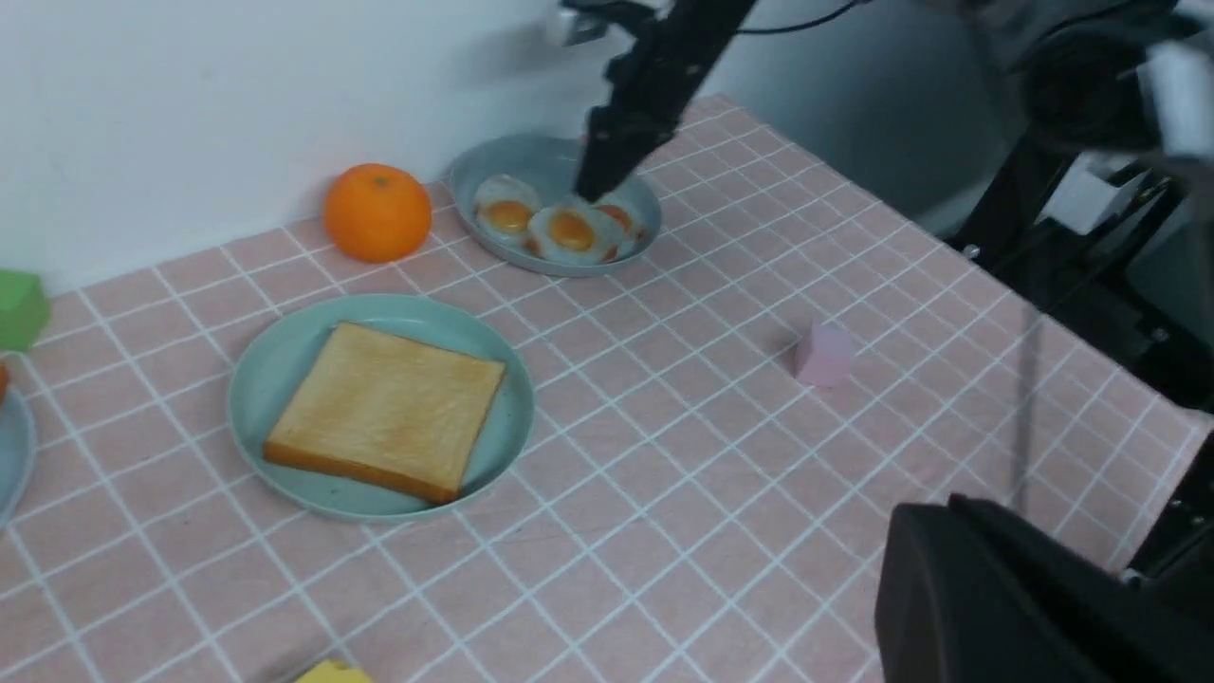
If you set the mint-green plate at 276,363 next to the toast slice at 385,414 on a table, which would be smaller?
toast slice

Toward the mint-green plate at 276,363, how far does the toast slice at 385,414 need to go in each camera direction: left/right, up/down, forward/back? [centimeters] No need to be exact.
left: 9, up: 3, forward: 5

